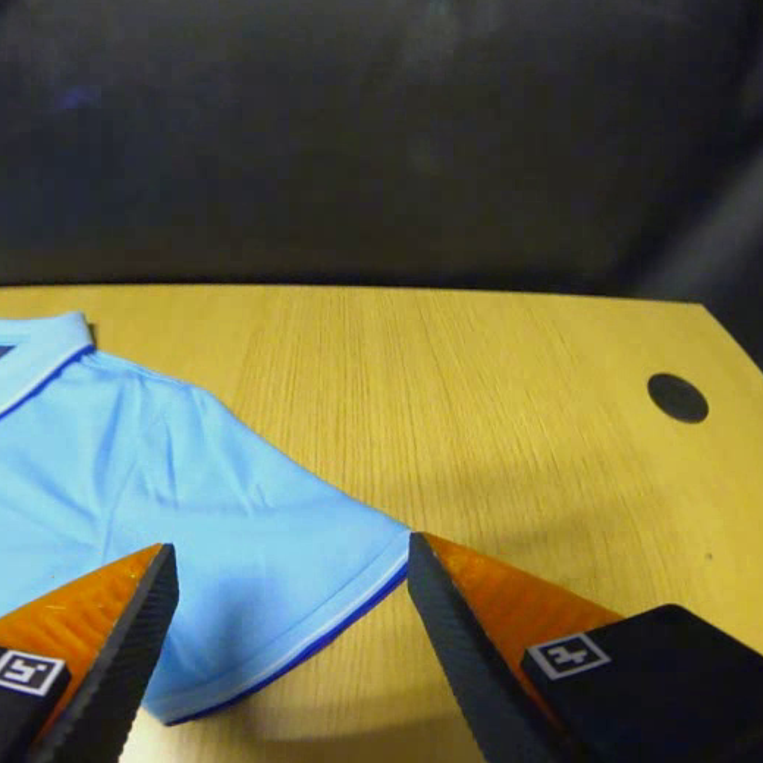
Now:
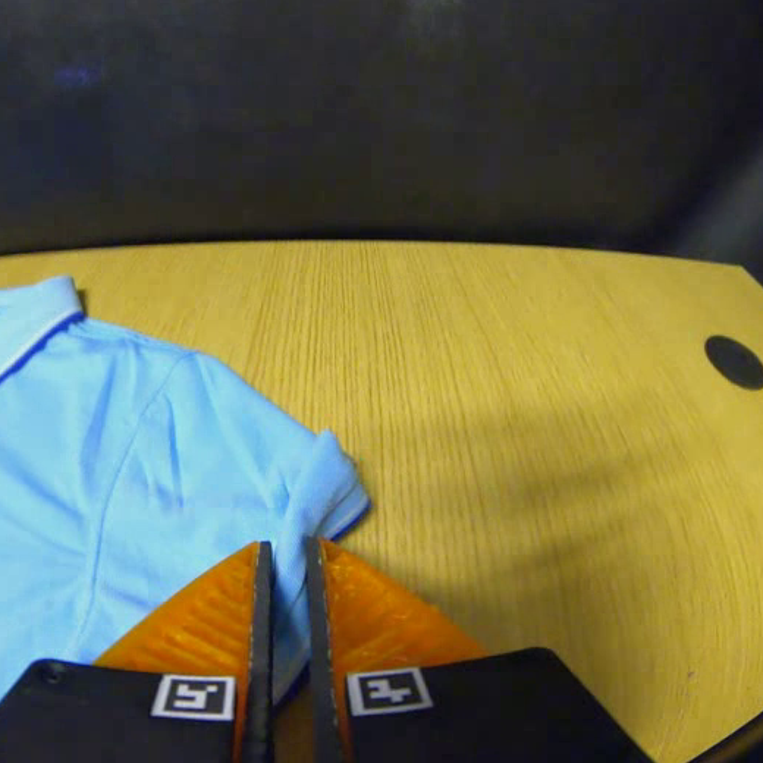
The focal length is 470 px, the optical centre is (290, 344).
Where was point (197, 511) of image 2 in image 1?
[190, 516]
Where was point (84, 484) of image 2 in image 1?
[96, 492]
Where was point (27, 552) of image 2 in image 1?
[48, 548]
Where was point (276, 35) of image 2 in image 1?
[270, 98]
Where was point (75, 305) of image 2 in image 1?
[87, 339]
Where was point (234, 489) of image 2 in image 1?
[220, 499]
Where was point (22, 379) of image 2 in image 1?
[41, 402]
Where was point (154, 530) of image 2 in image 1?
[154, 530]
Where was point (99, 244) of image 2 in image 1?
[104, 280]
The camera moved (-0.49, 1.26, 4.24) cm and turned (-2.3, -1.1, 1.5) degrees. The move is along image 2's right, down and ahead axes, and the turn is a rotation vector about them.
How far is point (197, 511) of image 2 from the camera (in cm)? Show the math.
Same point in image 1: (190, 516)
Lens distortion: too large to triangulate
Depth by eye ≈ 16.9 cm
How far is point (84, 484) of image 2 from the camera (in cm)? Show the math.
Same point in image 1: (96, 492)
Lens distortion: too large to triangulate
Depth by eye ≈ 18.1 cm
